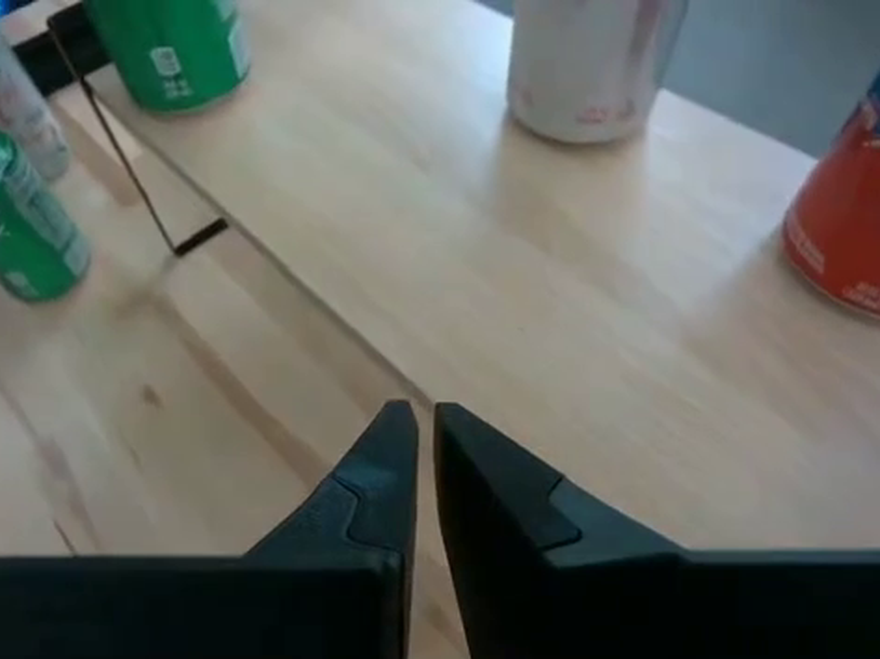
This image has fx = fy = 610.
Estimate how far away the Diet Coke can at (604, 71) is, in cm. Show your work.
Physical size ≈ 6.1 cm
Opposite edges: (510, 71), (663, 71)
Apparent size = 663 - 510 = 153 px
Distance from the camera = focal length × physical size / apparent size = 610 × 6.1 / 153 = 24.3 cm
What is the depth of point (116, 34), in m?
0.268
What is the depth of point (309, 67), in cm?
32.2
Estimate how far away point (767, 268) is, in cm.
22.4
